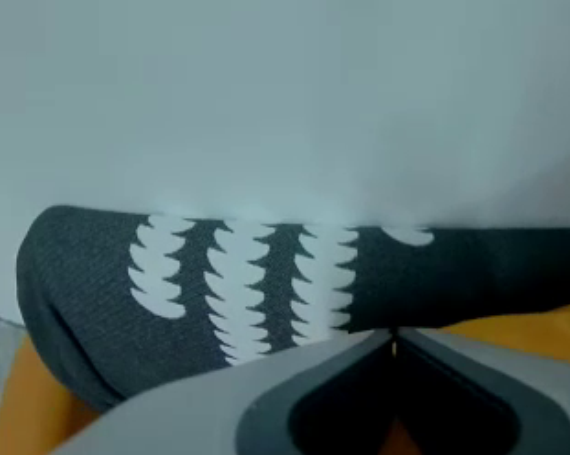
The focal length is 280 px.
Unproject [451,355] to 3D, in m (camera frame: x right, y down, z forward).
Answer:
(0.052, 0.045, 0.077)

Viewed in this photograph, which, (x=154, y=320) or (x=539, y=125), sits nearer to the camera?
(x=539, y=125)

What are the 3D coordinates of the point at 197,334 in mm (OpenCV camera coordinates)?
(-83, 97, 260)

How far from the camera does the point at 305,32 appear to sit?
13.5 cm

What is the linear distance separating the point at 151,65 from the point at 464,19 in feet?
0.630

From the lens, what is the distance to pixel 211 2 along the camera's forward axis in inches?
5.23

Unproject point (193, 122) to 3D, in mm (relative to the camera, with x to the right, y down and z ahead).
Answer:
(-64, -69, 186)

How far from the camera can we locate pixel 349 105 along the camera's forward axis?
0.162 meters

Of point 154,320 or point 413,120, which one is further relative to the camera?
point 154,320

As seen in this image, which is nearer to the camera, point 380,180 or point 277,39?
point 277,39

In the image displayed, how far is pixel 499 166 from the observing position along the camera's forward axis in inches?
6.83

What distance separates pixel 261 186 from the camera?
21.8cm

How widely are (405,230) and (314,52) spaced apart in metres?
0.162

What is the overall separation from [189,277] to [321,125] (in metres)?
0.163

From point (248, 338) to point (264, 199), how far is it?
125mm

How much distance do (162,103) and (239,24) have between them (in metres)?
0.073

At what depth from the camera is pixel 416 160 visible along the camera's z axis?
18.4 cm

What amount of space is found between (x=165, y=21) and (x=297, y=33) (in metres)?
0.080

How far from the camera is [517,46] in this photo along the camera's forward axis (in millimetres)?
108

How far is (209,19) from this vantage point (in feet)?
0.455

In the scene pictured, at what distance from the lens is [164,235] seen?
24.6cm
